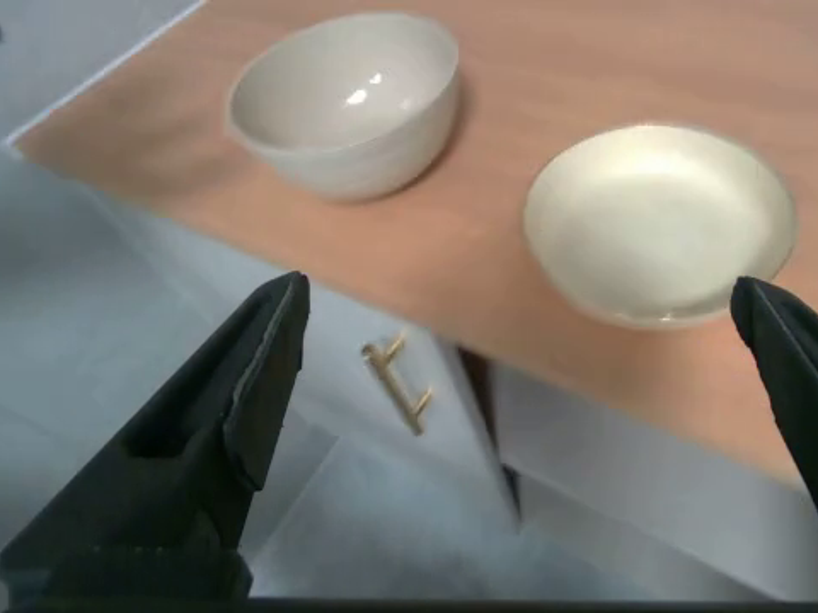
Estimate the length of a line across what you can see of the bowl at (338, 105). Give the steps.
True size ≈ 14.3 cm
Opposite edges: (229, 105), (457, 105)
Size in pixels = 457 - 229 = 228 px
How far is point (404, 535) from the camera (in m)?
1.007
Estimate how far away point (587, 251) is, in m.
0.316
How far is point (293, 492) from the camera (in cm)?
105.2
